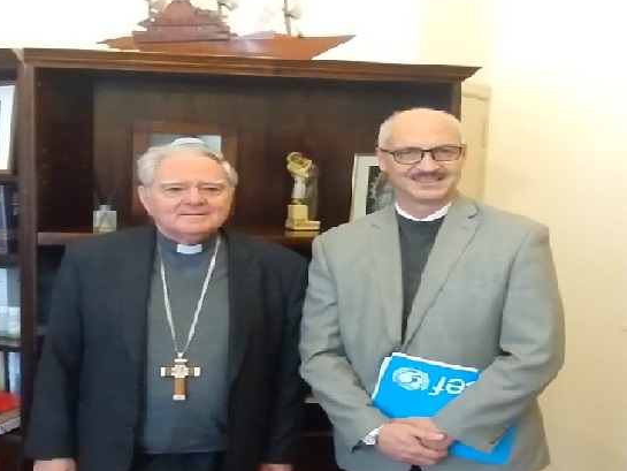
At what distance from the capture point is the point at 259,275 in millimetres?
2047

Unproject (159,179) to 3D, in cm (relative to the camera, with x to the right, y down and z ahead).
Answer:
(-35, -13, 195)

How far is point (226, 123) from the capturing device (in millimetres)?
2672

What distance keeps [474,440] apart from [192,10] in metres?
1.41

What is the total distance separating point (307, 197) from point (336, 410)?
0.88m

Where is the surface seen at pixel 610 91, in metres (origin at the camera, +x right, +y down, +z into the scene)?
(0.99, -0.48, 2.94)

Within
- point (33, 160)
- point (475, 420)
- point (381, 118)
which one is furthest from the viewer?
point (381, 118)

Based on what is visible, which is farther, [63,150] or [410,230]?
[63,150]

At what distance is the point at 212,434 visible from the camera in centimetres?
197

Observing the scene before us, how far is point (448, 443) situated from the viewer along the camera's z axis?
1.84m

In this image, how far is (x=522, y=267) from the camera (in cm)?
186

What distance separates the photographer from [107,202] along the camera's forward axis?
2.65 metres

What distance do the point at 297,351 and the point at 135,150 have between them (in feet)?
2.90

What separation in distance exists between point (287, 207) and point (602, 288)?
3.72ft

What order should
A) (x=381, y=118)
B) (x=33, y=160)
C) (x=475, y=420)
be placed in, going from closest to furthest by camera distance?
(x=475, y=420)
(x=33, y=160)
(x=381, y=118)

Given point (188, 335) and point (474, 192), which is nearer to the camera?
point (188, 335)

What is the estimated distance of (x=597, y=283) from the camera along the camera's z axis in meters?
3.01

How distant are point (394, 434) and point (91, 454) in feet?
2.30

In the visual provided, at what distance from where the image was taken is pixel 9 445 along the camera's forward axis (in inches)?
94.2

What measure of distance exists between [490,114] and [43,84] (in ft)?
5.14

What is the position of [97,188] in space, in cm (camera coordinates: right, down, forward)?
(-68, -15, 263)

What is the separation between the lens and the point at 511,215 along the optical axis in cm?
195

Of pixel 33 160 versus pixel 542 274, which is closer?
pixel 542 274
